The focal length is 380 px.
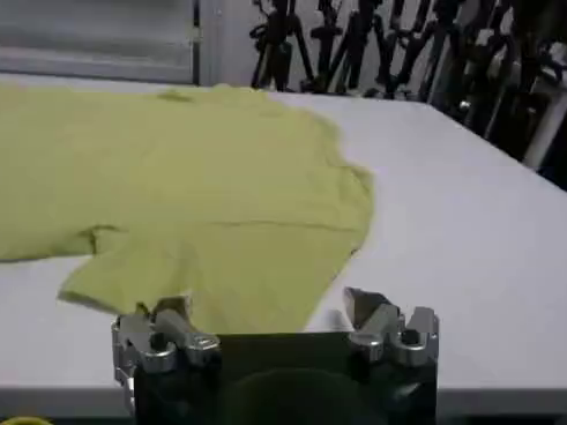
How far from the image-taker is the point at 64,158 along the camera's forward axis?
1.241 feet

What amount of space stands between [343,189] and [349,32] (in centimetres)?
101.6

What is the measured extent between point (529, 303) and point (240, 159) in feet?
0.95

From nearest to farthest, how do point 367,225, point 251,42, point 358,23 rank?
point 367,225 → point 358,23 → point 251,42

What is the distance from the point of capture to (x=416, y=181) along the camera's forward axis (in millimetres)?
427

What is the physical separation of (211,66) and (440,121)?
1.14m

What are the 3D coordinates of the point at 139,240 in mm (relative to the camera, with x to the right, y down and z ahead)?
(-106, 21, 276)

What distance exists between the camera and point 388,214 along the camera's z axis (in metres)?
0.36

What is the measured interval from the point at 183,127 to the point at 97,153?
122 millimetres

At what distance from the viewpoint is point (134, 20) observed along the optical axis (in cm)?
132.4

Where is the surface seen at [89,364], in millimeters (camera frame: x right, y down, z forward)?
(-98, 77, 186)

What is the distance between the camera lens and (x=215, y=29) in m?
1.47

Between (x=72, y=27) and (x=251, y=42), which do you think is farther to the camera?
(x=251, y=42)

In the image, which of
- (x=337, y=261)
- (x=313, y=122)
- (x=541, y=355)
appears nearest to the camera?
(x=541, y=355)

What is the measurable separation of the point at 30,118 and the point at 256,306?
0.42 metres

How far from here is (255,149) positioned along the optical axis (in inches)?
17.76

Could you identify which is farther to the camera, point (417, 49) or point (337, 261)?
point (417, 49)

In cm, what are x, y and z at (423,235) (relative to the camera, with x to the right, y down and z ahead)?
(11.8, 1.9, 33.1)

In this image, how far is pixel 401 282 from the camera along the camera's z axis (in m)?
0.27

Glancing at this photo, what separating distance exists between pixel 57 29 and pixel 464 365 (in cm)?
159.2

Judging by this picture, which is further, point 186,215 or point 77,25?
point 77,25

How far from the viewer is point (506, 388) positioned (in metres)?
0.21

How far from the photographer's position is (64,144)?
1.331 feet
